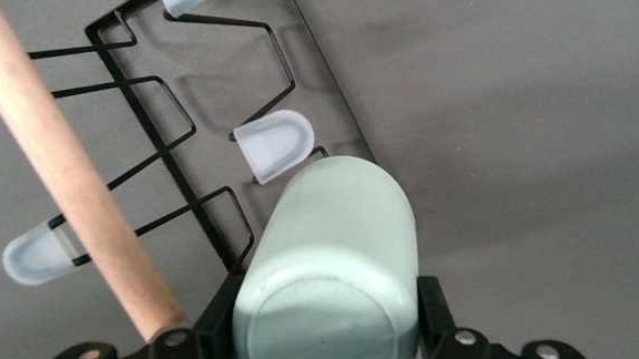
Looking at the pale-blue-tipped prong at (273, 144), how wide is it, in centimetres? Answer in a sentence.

The width of the pale-blue-tipped prong at (273, 144) is 2.4 centimetres.

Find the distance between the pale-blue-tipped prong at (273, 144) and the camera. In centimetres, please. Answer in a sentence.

The distance between the lens and the pale-blue-tipped prong at (273, 144) is 14.3 centimetres.

